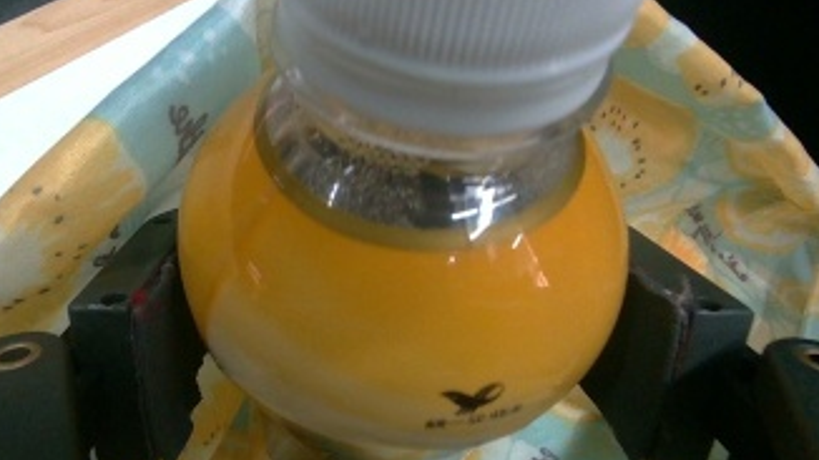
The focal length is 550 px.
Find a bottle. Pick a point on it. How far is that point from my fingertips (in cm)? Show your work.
Where the fingertips would meet: at (378, 265), depth ≈ 11.4 cm
Bottle: at (403, 230), depth ≈ 6.1 cm
Ahead = object depth − fingertip depth = 6.1 − 11.4 = -5.3 cm
Right of the fingertips ≈ -0.2 cm
Down from the fingertips ≈ -0.7 cm
Distance = √(ahead² + right² + down²) = √((-5.3)² + (-0.2)² + (-0.7)²) = 5.3 cm
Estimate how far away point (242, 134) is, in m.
0.072
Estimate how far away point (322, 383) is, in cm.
6.7
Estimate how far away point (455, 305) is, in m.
0.063
